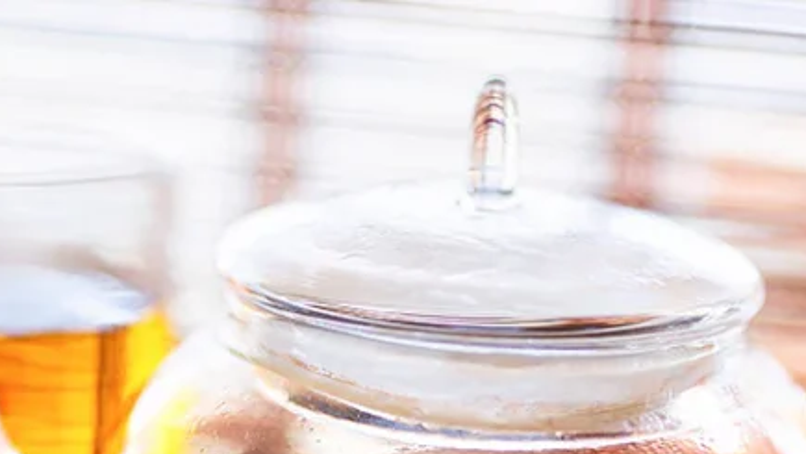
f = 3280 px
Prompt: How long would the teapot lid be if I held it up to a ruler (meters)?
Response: My estimate is 0.085 m.

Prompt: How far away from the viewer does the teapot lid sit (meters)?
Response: That's 0.516 m.

